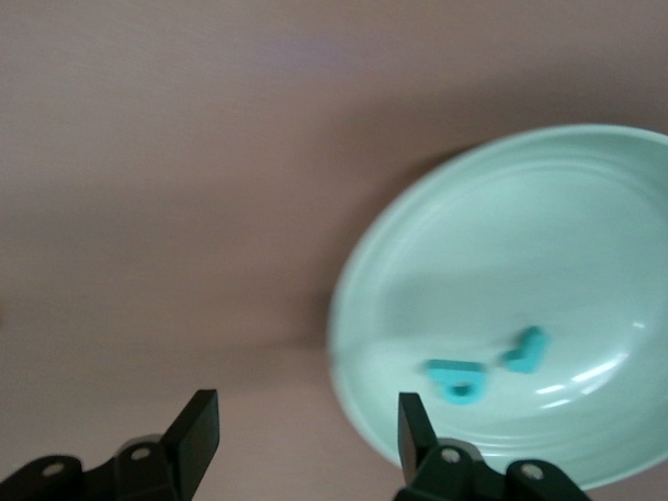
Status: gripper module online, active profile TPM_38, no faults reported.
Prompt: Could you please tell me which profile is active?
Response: The active profile is TPM_38.

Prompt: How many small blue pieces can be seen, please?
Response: Two pieces.

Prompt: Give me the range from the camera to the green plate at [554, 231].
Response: 19.5 centimetres

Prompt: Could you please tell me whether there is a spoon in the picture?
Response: No, there is no spoon in the picture.

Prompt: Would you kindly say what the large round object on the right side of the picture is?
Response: It is a pale green plate or shallow bowl.

